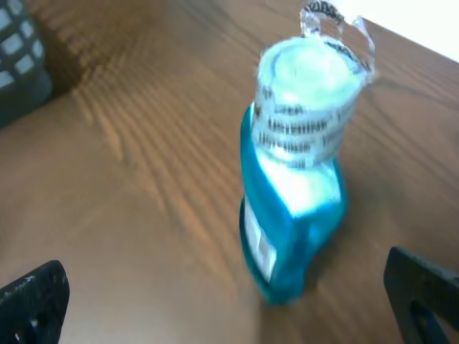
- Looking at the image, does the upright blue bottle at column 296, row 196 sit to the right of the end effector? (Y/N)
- Y
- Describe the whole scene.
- A small blue container with a clear, ridged cap stands on a brown wood-grain surface. Dark gripper fingers show at the lower left and right edges, and part of a grey object with a grid of lighter patches is at the upper left. The view is somewhat blurry.
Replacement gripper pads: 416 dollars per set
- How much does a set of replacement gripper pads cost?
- 416 dollars
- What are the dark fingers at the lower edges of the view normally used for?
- They are normally used for gripping and picking up objects.
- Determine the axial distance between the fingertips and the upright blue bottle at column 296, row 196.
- 4.1 centimeters along the approach axis.
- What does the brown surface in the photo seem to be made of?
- It seems to be made of wood, or something with a wood-grain finish.
